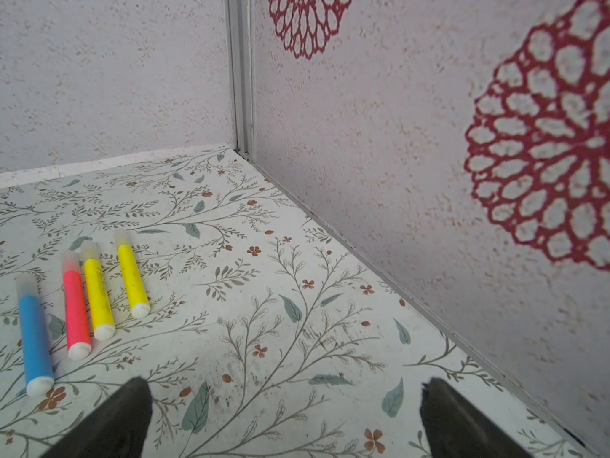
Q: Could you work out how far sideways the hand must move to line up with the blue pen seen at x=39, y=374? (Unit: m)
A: 0.179 meters left
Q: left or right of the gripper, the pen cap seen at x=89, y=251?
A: left
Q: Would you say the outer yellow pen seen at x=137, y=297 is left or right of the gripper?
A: left
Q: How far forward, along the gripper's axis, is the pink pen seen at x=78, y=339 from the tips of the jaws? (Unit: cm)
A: 10.7 centimeters
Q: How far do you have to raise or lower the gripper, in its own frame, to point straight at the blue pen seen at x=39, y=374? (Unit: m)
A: 0.091 meters down
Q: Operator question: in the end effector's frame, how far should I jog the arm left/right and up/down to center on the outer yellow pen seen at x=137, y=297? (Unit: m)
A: 0.136 meters left, then 0.079 meters down
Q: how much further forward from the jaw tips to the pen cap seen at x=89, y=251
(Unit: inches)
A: 8.6 inches
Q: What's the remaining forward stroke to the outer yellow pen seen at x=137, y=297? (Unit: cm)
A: 14.8 centimeters
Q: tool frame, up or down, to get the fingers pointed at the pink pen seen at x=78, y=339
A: down
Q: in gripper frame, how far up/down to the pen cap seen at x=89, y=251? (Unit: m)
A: 0.075 meters down
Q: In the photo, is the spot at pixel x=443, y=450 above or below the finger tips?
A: below
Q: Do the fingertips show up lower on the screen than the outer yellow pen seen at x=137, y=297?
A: yes
